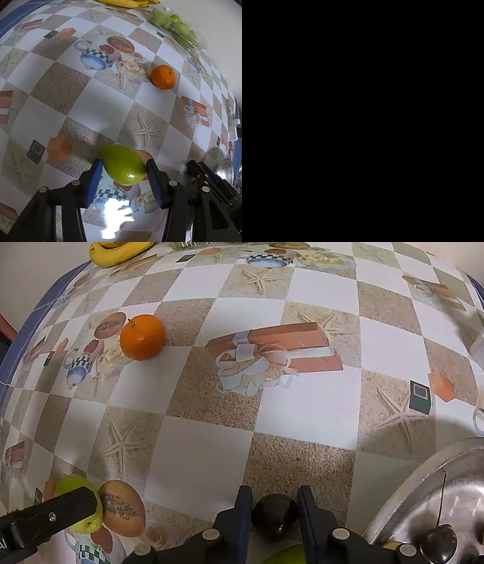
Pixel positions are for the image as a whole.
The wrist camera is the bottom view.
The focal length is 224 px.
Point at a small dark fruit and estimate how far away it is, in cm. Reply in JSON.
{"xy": [275, 518], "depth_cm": 10.7}
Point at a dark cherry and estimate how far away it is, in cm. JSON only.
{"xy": [438, 543], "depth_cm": 9.9}
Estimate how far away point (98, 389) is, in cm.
16.1
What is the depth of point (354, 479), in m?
0.131
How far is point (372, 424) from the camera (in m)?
0.141
